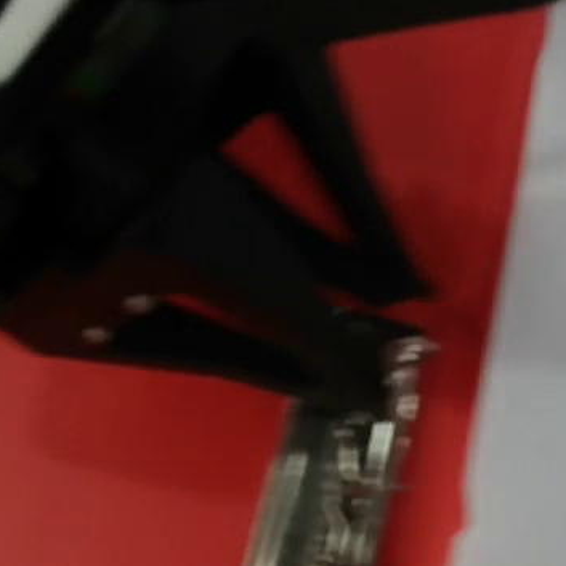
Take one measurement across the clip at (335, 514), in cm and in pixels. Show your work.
Actual size ~ 3.2 cm
Edges: (261, 494), (383, 528)
Size in pixels = sqrt((383 - 261)**2 + (528 - 494)**2) = 127 px
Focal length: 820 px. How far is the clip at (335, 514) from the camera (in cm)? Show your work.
Distance from the camera = focal length * actual size / size in pixels = 820 * 3.2 / 127 = 20.7 cm
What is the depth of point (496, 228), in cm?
21.2
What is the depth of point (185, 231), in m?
0.136
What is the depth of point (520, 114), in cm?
22.1
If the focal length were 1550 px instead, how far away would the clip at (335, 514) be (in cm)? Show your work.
Distance from the camera = focal length * actual size / size in pixels = 1550 * 3.2 / 127 = 39.1 cm
